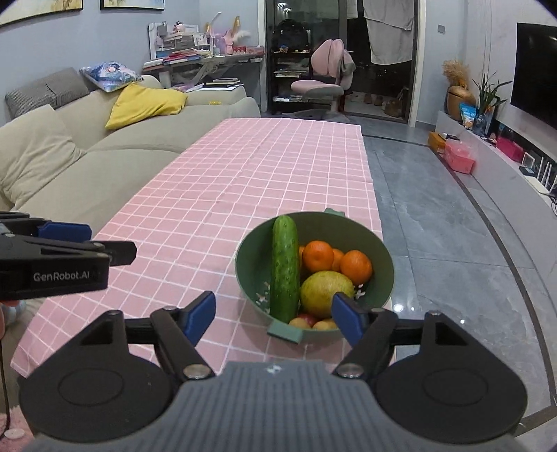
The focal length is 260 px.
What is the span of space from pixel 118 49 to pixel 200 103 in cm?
87.0

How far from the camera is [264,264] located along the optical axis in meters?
0.36

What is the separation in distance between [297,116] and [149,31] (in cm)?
158.0

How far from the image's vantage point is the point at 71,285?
0.335 ft

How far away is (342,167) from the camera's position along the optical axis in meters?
0.67

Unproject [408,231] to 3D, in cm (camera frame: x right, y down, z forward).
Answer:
(60.9, -1.7, 109.1)

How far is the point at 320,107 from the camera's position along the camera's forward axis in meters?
2.36

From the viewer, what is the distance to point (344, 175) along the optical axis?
24.92 inches

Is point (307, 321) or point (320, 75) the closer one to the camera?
point (307, 321)

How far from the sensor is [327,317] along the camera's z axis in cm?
29.7

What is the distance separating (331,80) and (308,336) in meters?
2.58

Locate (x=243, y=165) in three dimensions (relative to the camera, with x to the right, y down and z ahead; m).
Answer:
(-0.089, -0.187, 0.681)

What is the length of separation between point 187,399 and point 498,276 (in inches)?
49.89

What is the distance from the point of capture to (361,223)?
48.0 centimetres

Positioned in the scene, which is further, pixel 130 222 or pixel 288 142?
pixel 288 142

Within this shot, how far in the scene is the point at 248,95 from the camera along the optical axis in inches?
101.35

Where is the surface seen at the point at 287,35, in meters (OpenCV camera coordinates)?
(0.116, -2.062, 2.100)

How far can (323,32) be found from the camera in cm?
212.7

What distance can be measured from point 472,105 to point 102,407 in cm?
267.3

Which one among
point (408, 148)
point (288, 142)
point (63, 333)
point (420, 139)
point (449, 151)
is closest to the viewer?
point (63, 333)

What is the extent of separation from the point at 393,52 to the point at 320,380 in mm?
3600

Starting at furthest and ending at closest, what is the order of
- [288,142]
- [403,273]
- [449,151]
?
1. [449,151]
2. [403,273]
3. [288,142]

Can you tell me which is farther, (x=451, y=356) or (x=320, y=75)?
(x=320, y=75)
